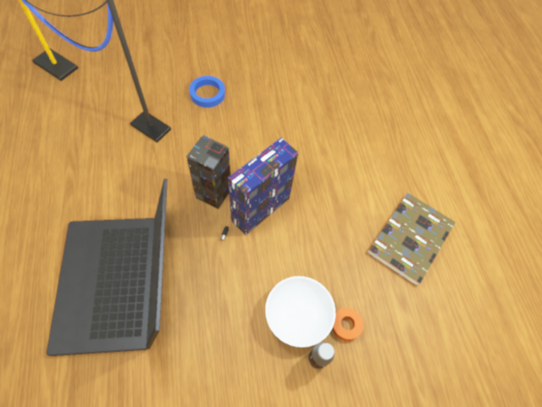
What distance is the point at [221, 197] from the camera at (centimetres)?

Approximately 106.0 cm.

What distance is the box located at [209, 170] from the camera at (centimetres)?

Approximately 92.3 cm.

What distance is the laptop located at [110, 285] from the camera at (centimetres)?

Approximately 95.9 cm.

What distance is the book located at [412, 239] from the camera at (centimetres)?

Approximately 104.6 cm.

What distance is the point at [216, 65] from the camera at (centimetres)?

Approximately 132.0 cm.

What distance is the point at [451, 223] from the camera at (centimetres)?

Approximately 107.4 cm.

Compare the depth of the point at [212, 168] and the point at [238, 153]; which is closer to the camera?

The point at [212, 168].

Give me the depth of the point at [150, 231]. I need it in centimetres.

Approximately 102.8 cm.

